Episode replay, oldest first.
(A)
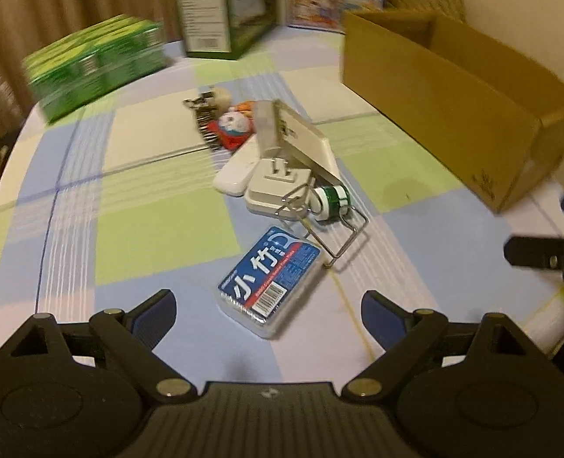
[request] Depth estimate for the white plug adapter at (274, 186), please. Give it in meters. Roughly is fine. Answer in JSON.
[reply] {"result_m": 0.32}
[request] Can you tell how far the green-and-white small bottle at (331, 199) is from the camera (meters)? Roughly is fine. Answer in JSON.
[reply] {"result_m": 0.30}
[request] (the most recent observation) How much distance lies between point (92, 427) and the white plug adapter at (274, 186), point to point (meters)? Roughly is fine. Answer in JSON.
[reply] {"result_m": 0.28}
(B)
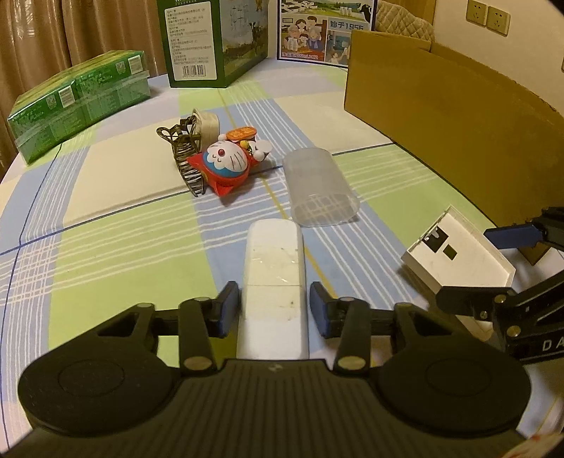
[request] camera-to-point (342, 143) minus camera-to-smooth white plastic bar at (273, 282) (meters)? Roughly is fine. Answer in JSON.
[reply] {"result_m": 0.14}
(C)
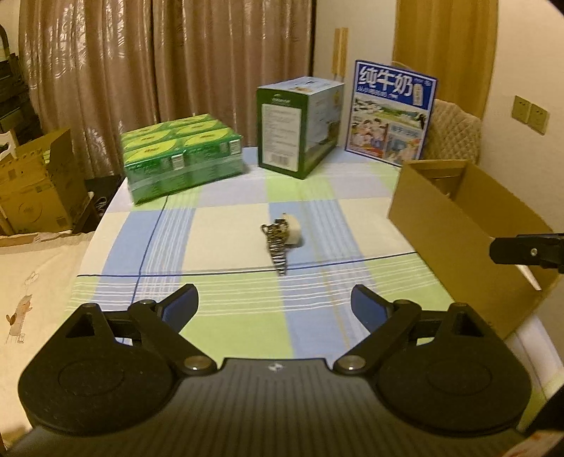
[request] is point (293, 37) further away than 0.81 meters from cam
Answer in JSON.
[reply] {"result": true}
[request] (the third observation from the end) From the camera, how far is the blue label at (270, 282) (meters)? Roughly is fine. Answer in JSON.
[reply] {"result_m": 0.24}
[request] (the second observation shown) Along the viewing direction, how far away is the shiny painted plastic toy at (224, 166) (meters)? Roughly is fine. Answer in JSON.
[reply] {"result_m": 0.21}
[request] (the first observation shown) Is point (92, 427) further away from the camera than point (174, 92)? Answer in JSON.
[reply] {"result": false}
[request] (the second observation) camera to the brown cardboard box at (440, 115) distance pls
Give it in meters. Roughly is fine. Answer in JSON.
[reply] {"result_m": 0.22}
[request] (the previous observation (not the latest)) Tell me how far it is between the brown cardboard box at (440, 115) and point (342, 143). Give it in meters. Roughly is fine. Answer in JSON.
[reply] {"result_m": 0.12}
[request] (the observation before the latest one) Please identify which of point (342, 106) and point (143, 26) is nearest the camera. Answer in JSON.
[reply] {"result": "point (342, 106)"}
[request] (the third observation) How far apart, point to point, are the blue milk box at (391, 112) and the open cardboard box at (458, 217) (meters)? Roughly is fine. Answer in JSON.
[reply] {"result_m": 0.42}
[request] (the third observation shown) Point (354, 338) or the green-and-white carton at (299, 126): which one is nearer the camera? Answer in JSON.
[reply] {"result": "point (354, 338)"}
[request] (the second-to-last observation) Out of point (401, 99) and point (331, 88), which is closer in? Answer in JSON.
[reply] {"result": "point (401, 99)"}
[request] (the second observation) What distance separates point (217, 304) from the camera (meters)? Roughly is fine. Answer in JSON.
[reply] {"result_m": 0.11}
